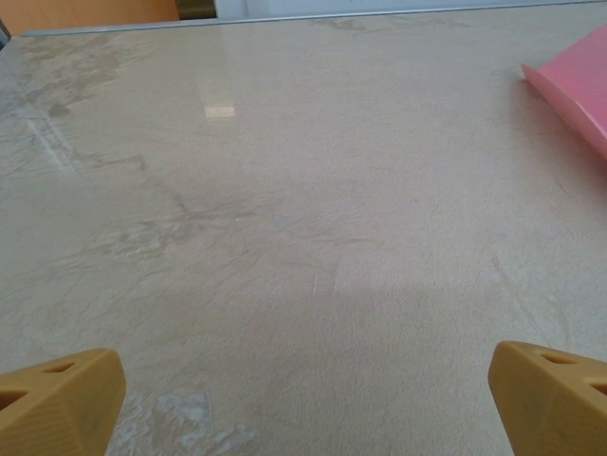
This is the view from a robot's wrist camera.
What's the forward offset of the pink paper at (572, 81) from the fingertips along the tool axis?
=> around 199 mm
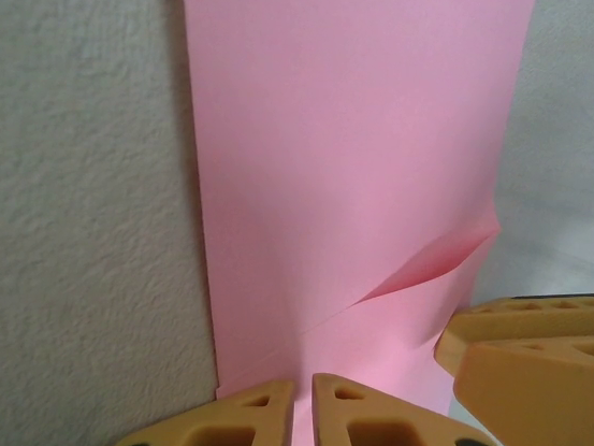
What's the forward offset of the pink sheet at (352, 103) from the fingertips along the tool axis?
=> around 10 mm
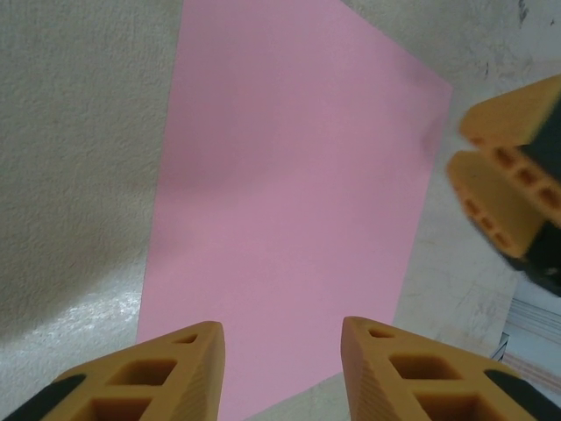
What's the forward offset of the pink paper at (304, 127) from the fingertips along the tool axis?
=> around 76 mm
